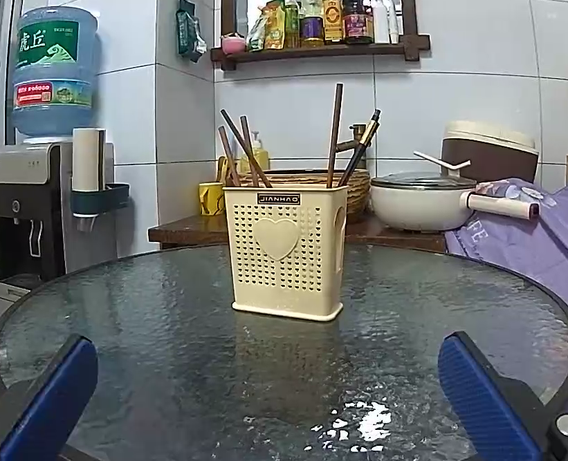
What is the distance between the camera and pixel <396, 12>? 129cm
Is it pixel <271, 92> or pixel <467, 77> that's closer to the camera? Pixel <467, 77>
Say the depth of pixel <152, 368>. 38cm
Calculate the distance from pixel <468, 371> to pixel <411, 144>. 138cm
